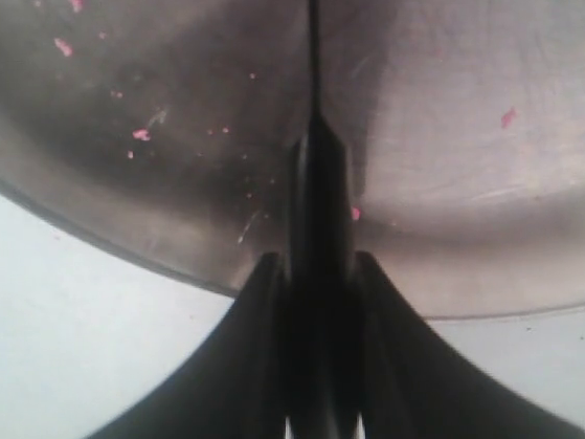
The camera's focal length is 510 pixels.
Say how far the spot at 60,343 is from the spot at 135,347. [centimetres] About 2.3 centimetres apart.
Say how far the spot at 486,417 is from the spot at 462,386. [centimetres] About 0.7 centimetres apart.
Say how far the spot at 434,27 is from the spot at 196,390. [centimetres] About 8.0 centimetres apart.
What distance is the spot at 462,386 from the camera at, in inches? I'd say 2.7 inches.
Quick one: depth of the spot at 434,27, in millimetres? The camera is 102 millimetres from the spot at 434,27.
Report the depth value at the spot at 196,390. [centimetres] About 7.0 centimetres from the camera.
